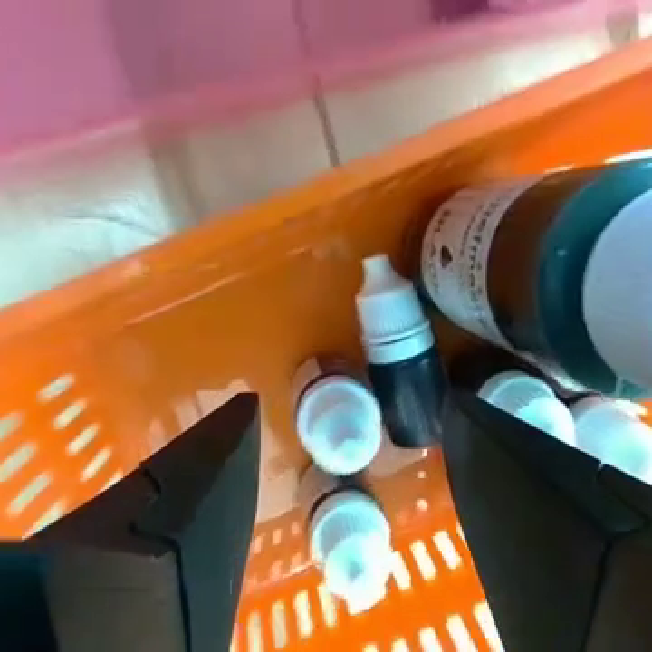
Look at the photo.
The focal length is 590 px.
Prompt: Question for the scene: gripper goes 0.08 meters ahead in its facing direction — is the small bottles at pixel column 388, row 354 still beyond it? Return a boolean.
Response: false

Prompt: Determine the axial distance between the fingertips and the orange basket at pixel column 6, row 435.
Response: ~0.006 meters

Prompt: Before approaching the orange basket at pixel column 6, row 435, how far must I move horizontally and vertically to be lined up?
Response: left: 0.071 meters; down: 0.007 meters

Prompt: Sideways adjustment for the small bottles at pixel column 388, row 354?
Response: right: 0.008 meters

